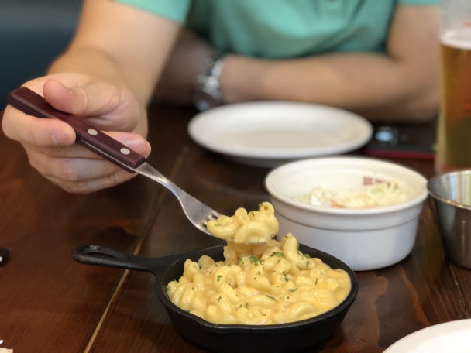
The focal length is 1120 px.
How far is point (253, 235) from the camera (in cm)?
70.5
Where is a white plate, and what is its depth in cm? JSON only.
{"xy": [278, 131], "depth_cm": 105.2}
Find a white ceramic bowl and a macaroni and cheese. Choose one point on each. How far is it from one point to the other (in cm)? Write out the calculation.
White ceramic bowl: pixel (347, 224), depth ≈ 75.8 cm
Macaroni and cheese: pixel (258, 276), depth ≈ 67.7 cm
Difference in the image plane ≈ 6.6 cm
Depth difference = 75.8 - 67.7 = 8.1 cm
Total distance = √(difference in the image plane² + depth difference²) = √(6.6² + 8.1²) = 10.4 cm
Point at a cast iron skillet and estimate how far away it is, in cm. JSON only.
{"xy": [228, 333], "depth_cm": 64.6}
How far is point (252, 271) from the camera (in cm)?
67.9
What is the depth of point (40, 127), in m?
0.751
